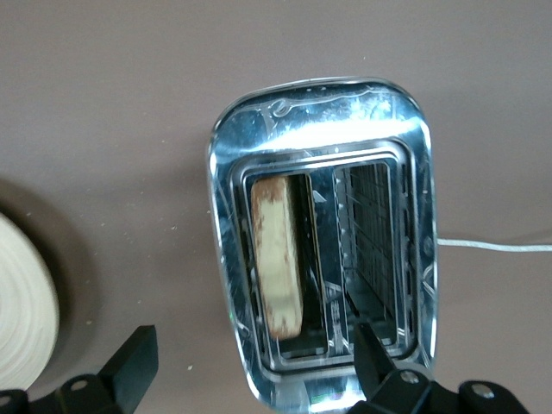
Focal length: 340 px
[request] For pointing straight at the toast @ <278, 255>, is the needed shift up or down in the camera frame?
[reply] up
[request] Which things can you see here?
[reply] A shiny metal toaster, a slice of bread, a pale cord, part of a round white object and two black gripper fingers.
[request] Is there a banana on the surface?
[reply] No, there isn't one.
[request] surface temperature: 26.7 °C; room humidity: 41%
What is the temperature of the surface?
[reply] 26.7 °C
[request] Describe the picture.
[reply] Seen from above, a shiny two-slot appliance sits on a plain greyish-brown surface, with a pale round object partly visible to the left and black gripper fingers at the bottom.
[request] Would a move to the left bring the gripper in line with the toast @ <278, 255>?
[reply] no
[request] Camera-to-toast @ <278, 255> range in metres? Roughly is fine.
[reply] 0.23 m
